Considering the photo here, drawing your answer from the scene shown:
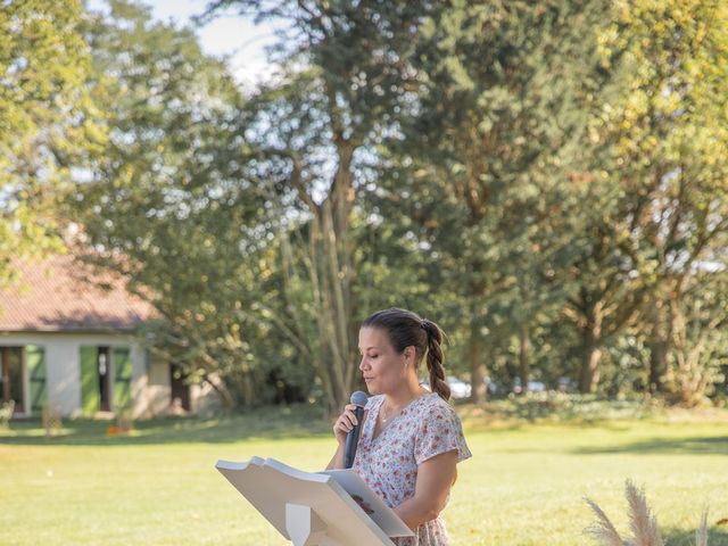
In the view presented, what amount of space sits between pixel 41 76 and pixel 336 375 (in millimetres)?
11667

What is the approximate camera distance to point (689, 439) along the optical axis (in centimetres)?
2264

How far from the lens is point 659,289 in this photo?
2977cm

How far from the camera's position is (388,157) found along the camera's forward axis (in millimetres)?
27359

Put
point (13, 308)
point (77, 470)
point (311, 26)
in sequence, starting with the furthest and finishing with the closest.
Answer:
point (13, 308) > point (311, 26) > point (77, 470)

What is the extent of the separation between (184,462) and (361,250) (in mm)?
9246

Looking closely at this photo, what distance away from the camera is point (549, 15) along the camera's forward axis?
25.6 meters

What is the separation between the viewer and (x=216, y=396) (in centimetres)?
3891

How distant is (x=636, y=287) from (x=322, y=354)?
8.29 meters

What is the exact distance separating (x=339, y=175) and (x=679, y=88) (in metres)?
11.5

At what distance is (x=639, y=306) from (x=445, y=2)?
32.6ft

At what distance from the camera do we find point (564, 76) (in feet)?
84.6

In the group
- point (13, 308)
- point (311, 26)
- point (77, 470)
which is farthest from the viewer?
point (13, 308)

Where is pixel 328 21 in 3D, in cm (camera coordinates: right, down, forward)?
(-78, -545, 2648)

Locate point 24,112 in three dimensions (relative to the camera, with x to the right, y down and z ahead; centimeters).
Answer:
(-517, -245, 1864)

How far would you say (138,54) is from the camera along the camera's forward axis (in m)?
30.0

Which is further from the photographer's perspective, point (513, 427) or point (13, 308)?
point (13, 308)

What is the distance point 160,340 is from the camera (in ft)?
111

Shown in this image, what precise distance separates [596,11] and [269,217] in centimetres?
916

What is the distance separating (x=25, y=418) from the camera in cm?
3725

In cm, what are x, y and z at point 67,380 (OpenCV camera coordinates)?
(-928, 336, 3831)

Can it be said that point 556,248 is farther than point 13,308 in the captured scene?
No
